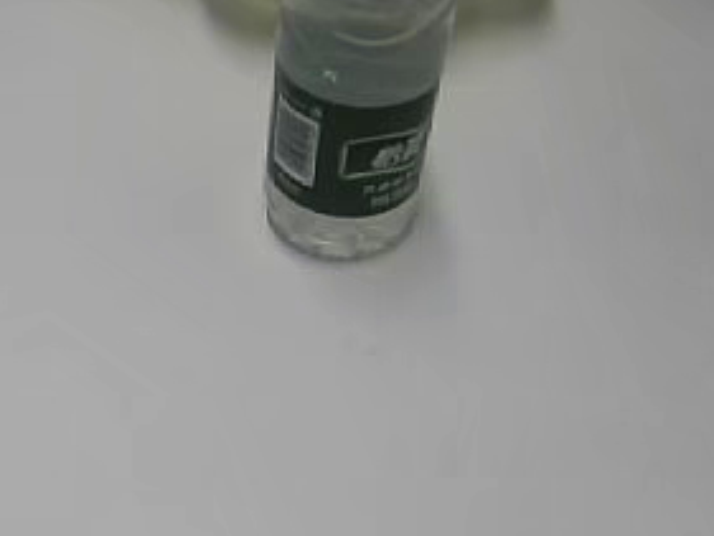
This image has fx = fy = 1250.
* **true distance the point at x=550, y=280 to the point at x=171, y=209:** 0.147 metres
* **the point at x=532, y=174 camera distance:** 0.521 metres
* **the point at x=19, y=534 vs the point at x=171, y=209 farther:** The point at x=171, y=209
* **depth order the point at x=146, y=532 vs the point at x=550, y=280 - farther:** The point at x=550, y=280
